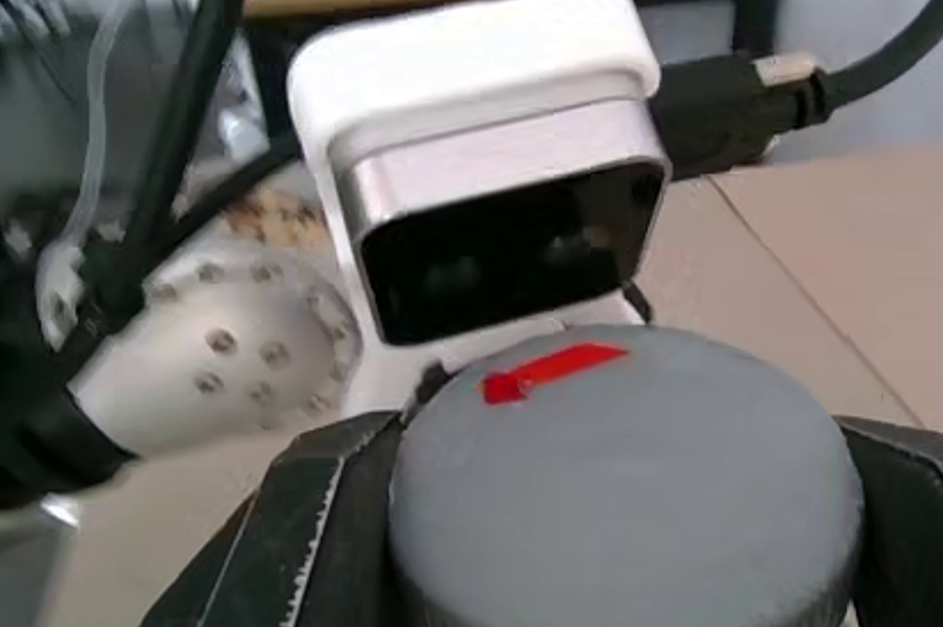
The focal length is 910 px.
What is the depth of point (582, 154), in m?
0.109
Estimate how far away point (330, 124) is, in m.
0.109
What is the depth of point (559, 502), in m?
0.085
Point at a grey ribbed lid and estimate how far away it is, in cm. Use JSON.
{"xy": [628, 541], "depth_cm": 8.1}
